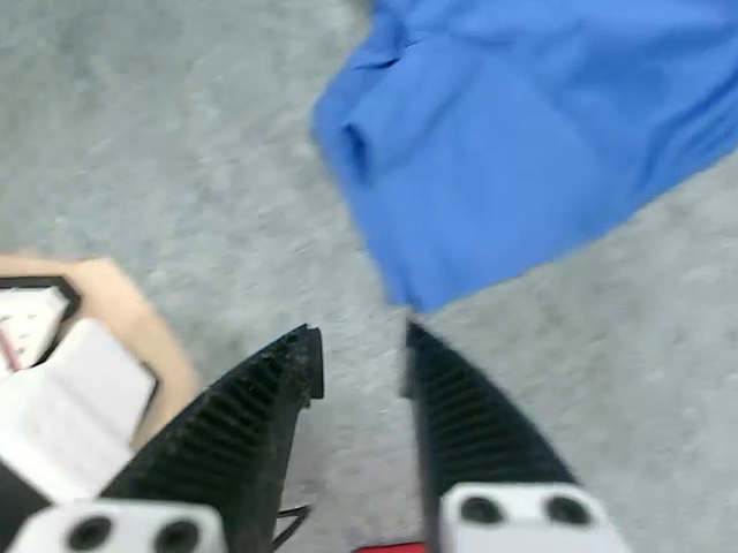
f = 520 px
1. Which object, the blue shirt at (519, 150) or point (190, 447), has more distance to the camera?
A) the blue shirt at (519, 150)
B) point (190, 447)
A
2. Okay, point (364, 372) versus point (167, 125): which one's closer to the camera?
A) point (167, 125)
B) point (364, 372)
A
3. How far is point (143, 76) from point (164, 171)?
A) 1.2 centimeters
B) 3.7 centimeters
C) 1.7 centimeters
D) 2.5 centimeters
B
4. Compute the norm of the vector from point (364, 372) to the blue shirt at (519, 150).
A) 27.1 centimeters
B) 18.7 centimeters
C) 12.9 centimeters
C
